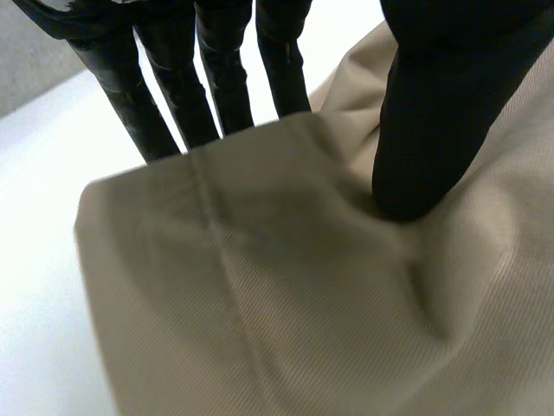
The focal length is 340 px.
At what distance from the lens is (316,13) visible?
0.502 metres

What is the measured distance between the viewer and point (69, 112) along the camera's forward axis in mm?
478

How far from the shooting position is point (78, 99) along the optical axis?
49.5cm

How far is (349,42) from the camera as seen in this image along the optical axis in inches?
17.35

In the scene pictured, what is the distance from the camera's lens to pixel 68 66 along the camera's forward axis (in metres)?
0.533

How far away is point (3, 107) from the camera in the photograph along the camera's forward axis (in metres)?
0.503

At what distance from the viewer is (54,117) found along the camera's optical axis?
477mm

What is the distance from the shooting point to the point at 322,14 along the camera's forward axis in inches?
19.55

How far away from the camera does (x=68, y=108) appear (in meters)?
0.485

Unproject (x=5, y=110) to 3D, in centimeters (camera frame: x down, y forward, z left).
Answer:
(-15.1, 50.5, 40.8)
